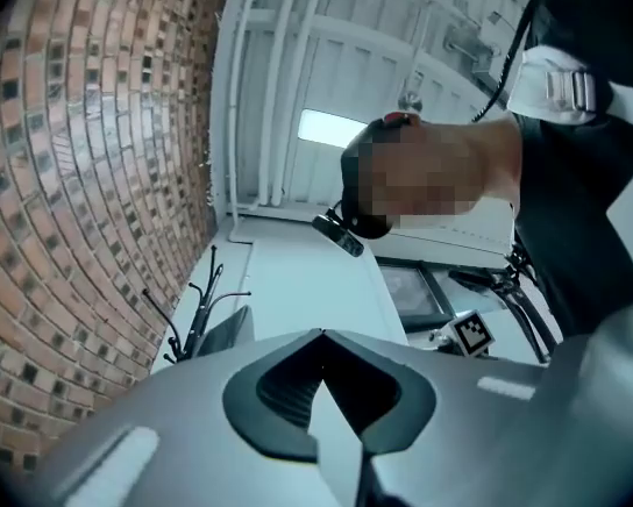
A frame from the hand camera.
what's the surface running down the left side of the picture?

it's a brick wall.

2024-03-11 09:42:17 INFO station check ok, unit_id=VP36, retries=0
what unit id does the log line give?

the unit id is VP36.

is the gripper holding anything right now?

it doesn't look like it's gripping any object.

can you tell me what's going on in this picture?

a tilted wrist-camera view shows a person in a dark top and cap with a device strapped to their head, in a room with a brick wall and a white ceiling with pipes.

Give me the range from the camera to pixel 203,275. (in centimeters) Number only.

106.3

